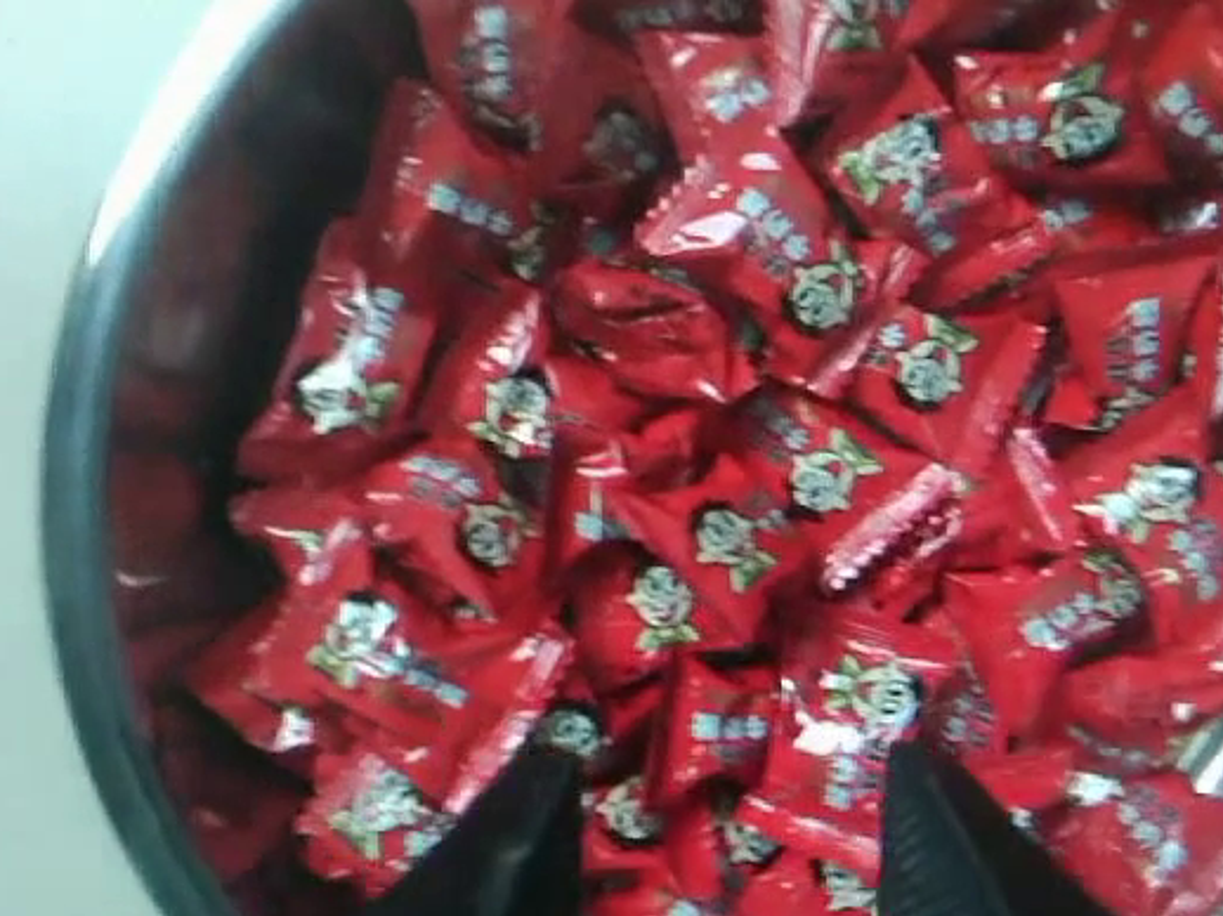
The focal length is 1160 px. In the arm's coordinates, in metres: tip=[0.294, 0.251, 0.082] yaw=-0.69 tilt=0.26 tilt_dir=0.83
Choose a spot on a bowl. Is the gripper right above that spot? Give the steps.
Bowl: at (83, 473)
Spot straight below the gripper: (723, 658)
Offset right in the image ≈ -0.094 m
Offset up in the image ≈ 0.031 m
Image right, in the arm's axes = (cos(yaw), sin(yaw)) = (cos(-0.69), sin(-0.69)) = (0.771, -0.637)
Image up, in the arm's axes = (-sin(yaw), cos(yaw)) = (0.637, 0.771)
Move = offset right * image right + offset up * image up = -0.094 * (0.771, -0.637) + 0.031 * (0.637, 0.771) = (-0.053, 0.084) m
New position = tip + move = (0.294, 0.251) + (-0.053, 0.084) = (0.241, 0.335) m
Distance to move = sqrt((-0.053)^2 + 0.084^2) = 0.099 m
Lined up (within 0.02 m)? 0.099 >= 0.02, so no
